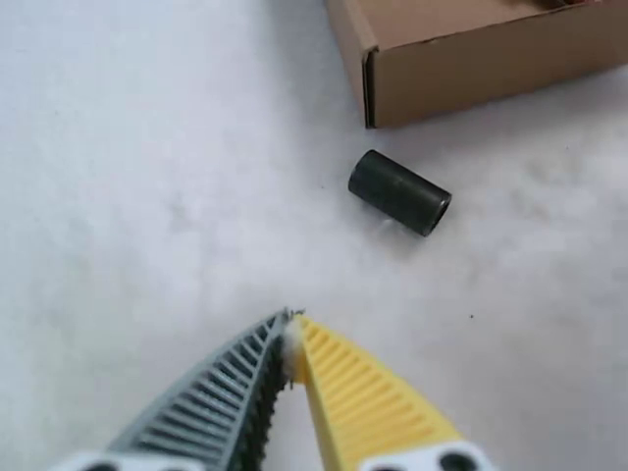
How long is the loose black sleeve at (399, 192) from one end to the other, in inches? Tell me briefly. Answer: Measured along its longest side, the loose black sleeve at (399, 192) is about 1.5 in.
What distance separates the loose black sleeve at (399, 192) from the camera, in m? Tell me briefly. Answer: Measured from the camera, the loose black sleeve at (399, 192) is 0.164 m away.
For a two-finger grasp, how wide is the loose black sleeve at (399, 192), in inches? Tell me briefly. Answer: The loose black sleeve at (399, 192) has a width of 0.7 in.
